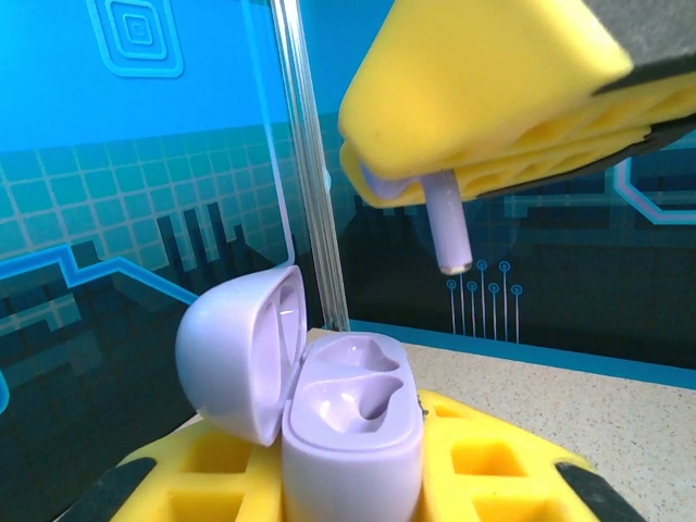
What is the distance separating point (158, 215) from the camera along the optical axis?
576 millimetres

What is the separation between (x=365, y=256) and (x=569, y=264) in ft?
1.17

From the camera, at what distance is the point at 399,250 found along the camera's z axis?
2.551ft

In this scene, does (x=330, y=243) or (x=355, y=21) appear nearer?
(x=355, y=21)

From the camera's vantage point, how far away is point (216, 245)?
0.66 metres

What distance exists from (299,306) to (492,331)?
0.70 meters

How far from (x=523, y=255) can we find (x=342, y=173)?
34.9 cm

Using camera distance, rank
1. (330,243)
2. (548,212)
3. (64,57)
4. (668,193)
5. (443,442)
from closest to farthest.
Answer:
1. (443,442)
2. (64,57)
3. (668,193)
4. (548,212)
5. (330,243)

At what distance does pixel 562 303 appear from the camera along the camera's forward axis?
64.7cm

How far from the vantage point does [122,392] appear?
1.778 feet

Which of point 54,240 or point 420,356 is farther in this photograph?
point 420,356

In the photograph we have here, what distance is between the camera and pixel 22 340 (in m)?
0.45

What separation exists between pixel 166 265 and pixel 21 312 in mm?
178

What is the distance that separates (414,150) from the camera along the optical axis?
0.07m

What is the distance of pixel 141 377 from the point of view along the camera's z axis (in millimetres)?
563

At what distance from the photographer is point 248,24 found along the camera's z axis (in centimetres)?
68.7

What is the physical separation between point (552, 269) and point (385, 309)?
32.2 cm

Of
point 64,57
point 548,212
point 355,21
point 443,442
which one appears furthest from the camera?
point 355,21

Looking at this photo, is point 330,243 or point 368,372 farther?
point 330,243

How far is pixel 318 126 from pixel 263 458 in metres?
0.77

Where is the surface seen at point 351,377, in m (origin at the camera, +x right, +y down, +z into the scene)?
(0.001, 0.019, 0.069)

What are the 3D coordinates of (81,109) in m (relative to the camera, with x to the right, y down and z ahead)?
(-0.312, -0.177, 0.490)

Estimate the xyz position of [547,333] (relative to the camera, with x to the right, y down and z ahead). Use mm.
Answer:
(320, 117, 675)
